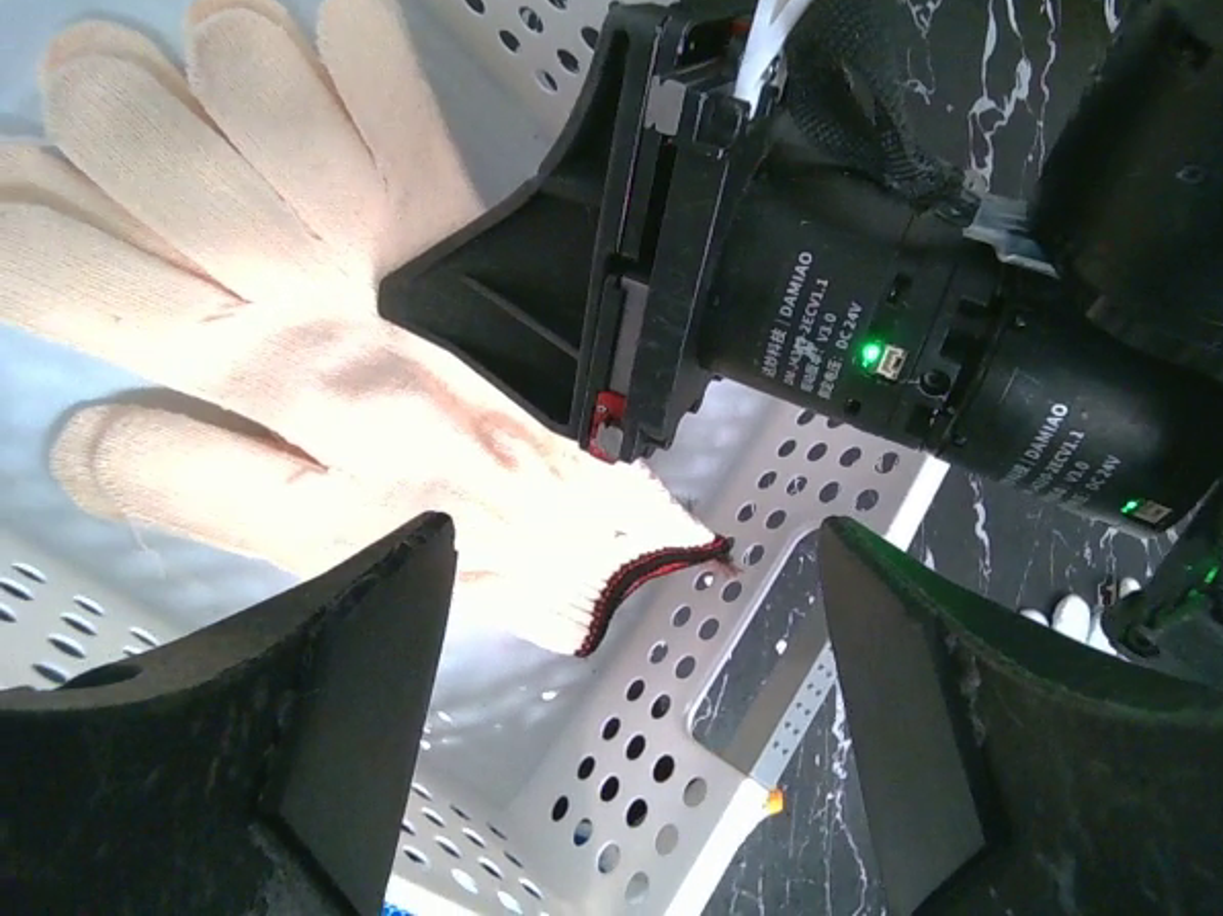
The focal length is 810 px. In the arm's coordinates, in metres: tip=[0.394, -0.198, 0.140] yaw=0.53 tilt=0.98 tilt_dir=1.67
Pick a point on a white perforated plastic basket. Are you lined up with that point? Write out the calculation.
White perforated plastic basket: at (566, 794)
Where the gripper would land, going straight down: (454, 488)
Offset right in the picture ~ 0.038 m
Offset up in the picture ~ -0.101 m
Picture right, in the arm's axes = (cos(yaw), sin(yaw)) = (cos(0.53), sin(0.53)) = (0.863, 0.506)
Picture up, in the arm's axes = (-sin(yaw), cos(yaw)) = (-0.506, 0.863)
Move = offset right * picture right + offset up * picture up = 0.038 * (0.863, 0.506) + (-0.101) * (-0.506, 0.863) = (0.084, -0.068) m
New position = tip + move = (0.394, -0.198) + (0.084, -0.068) = (0.478, -0.266) m
Distance to move = sqrt(0.084**2 + (-0.068)**2) = 0.108 m
Lined up (within 0.02 m)? 0.108 >= 0.02, so no
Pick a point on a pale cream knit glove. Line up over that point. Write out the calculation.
Pale cream knit glove: at (226, 224)
Where the gripper would land, going straight down: (454, 488)
Offset right in the picture ~ -0.059 m
Offset up in the picture ~ 0.073 m
Picture right, in the arm's axes = (cos(yaw), sin(yaw)) = (cos(0.53), sin(0.53)) = (0.863, 0.506)
Picture up, in the arm's axes = (-sin(yaw), cos(yaw)) = (-0.506, 0.863)
Move = offset right * picture right + offset up * picture up = -0.059 * (0.863, 0.506) + 0.073 * (-0.506, 0.863) = (-0.088, 0.033) m
New position = tip + move = (0.394, -0.198) + (-0.088, 0.033) = (0.306, -0.165) m
Distance to move = sqrt((-0.088)**2 + 0.033**2) = 0.094 m
Lined up before the move (within 0.02 m)? 0.094 >= 0.02, so no
